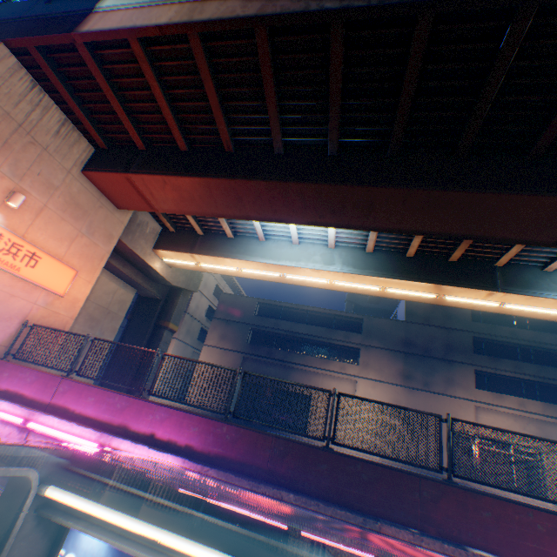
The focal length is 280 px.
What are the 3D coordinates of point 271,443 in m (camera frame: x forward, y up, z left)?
(6.16, -3.65, 0.14)

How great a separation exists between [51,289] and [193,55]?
8905 millimetres

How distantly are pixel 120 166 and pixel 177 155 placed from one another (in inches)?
87.3

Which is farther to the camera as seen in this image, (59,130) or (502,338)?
(502,338)

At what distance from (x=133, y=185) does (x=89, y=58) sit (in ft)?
12.3

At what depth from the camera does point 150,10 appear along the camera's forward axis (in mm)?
7328

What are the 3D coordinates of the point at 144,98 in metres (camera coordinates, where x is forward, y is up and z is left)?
(9.03, 5.83, 4.36)

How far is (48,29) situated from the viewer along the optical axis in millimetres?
7906

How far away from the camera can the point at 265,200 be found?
9.50 m

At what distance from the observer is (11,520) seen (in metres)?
2.39

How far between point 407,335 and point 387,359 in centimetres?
311

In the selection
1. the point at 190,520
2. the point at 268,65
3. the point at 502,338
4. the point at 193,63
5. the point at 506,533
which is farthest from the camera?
the point at 502,338

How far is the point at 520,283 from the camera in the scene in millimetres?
11406

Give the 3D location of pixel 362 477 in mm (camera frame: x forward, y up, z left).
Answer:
(5648, -4033, -1703)

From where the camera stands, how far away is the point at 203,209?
1080cm

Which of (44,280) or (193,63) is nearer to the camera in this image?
(193,63)

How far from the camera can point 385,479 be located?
18.3 ft

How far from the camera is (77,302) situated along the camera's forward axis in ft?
36.0

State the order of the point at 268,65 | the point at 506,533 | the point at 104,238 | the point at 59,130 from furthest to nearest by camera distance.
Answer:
the point at 104,238
the point at 59,130
the point at 268,65
the point at 506,533

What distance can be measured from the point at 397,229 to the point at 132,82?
961 centimetres

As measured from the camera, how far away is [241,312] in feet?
99.2

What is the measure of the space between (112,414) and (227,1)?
34.9 feet

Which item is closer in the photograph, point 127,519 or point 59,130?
point 127,519
